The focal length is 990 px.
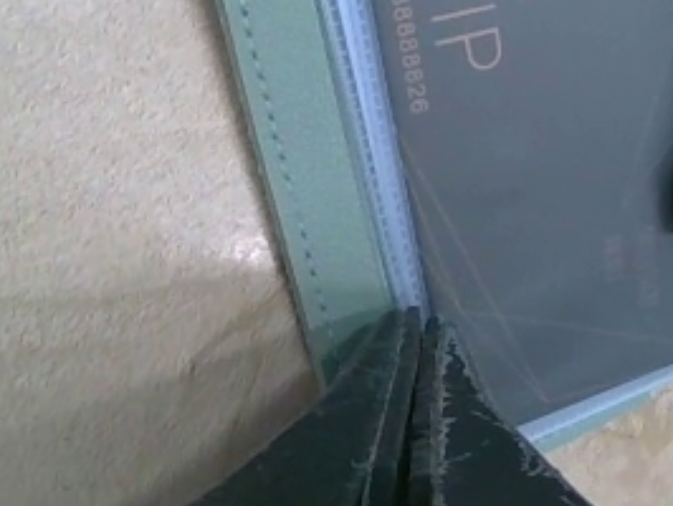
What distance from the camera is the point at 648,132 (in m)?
0.158

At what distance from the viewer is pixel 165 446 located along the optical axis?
14.2 centimetres

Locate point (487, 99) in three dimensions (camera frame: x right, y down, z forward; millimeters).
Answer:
(23, -23, 146)

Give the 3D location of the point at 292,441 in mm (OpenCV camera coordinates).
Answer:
(-4, 18, 99)

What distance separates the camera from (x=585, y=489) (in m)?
0.180

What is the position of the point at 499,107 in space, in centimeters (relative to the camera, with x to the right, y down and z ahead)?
(2.5, -2.2, 14.7)

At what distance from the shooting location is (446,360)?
0.402ft

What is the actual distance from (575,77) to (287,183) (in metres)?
0.049

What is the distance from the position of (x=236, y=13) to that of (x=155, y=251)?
33 mm

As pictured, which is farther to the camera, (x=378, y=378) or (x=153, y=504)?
(x=153, y=504)

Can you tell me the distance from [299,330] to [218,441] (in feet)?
0.063

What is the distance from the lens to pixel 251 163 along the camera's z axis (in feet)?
0.460

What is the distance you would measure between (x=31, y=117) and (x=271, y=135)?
3.1cm

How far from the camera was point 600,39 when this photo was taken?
151 mm

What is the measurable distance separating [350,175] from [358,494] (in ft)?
0.215

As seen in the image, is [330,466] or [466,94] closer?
[330,466]

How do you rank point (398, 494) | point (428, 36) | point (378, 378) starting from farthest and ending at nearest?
1. point (428, 36)
2. point (378, 378)
3. point (398, 494)

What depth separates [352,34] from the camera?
0.137 meters

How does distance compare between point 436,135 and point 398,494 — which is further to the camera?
point 436,135

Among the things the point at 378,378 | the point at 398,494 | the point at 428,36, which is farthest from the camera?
the point at 428,36

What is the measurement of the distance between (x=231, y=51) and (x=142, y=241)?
2.8 centimetres

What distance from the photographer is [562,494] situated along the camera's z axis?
83mm

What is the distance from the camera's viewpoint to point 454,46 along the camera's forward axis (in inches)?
5.62
